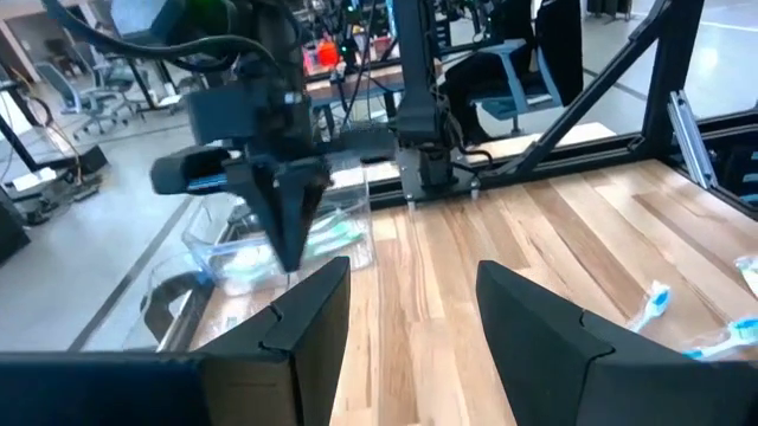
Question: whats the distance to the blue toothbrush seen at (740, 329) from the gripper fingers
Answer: About 40.8 cm.

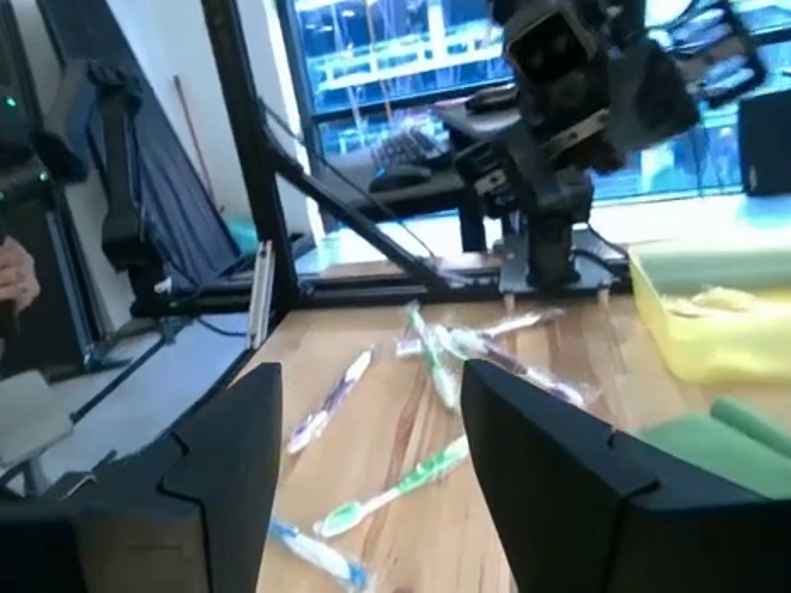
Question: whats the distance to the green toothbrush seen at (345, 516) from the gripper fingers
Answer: About 33.8 cm.

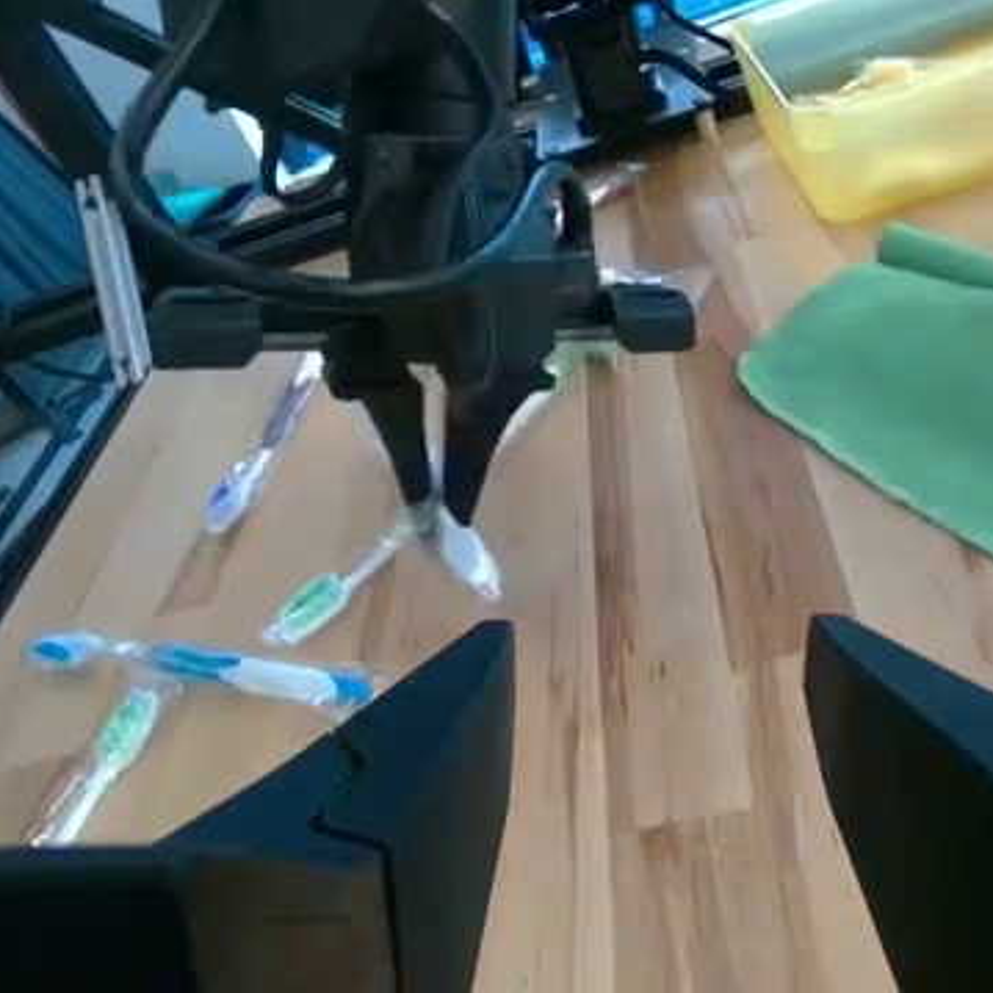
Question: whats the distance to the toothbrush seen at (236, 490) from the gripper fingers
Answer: About 39.5 cm.

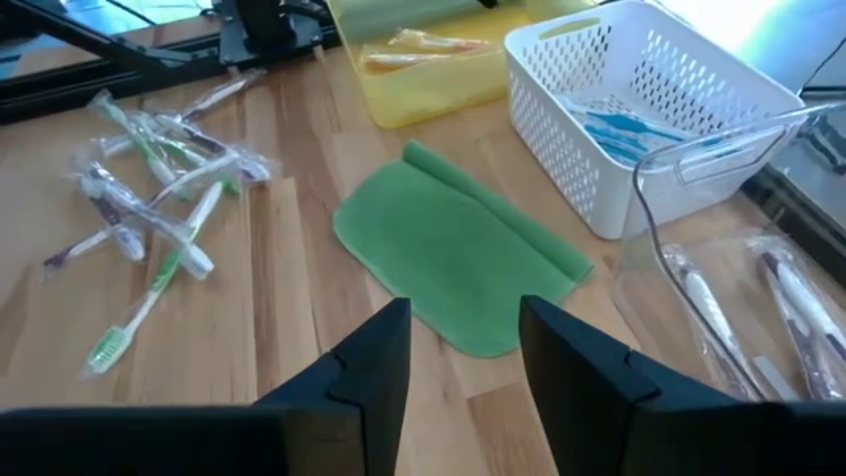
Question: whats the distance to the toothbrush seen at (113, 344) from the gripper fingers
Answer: About 32.0 cm.

